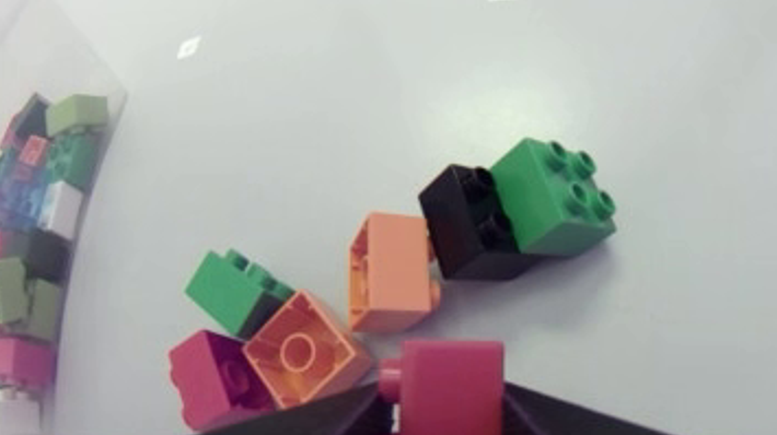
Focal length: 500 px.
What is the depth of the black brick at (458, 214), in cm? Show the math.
Actual span ≈ 3.9 cm
Endpoints: (435, 176), (500, 280)
Apparent span = √((500 − 435)² + (280 − 176)²) = 123 px
Distance = focal length × actual span ÷ apparent span = 500 × 3.9 ÷ 123 = 15.9 cm
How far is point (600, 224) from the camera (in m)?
0.151
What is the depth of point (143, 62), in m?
0.277
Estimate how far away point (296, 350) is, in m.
0.162
